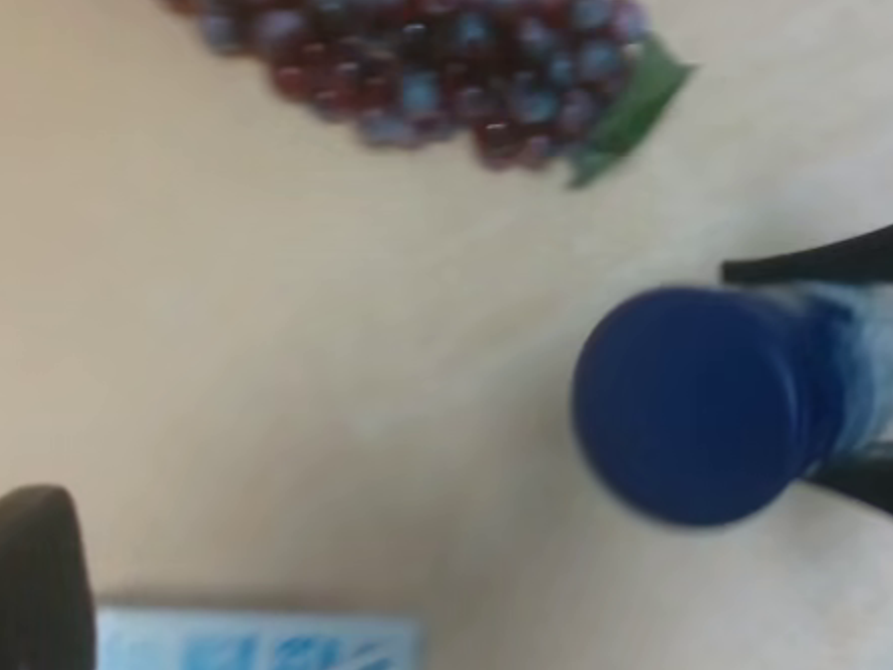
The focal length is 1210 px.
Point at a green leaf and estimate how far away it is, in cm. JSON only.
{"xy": [633, 117], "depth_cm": 48.7}
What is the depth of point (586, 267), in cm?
50.8
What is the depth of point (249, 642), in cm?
37.1
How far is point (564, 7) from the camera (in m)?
0.45
